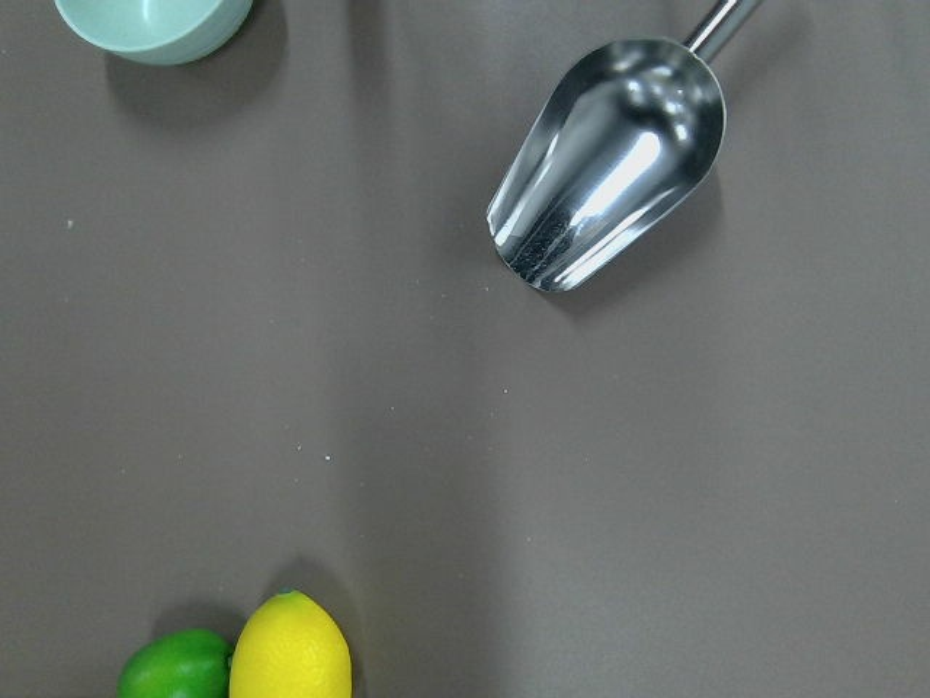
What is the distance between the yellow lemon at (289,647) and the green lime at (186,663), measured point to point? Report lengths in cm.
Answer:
approx. 6.9 cm
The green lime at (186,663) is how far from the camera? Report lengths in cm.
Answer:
approx. 38.0 cm
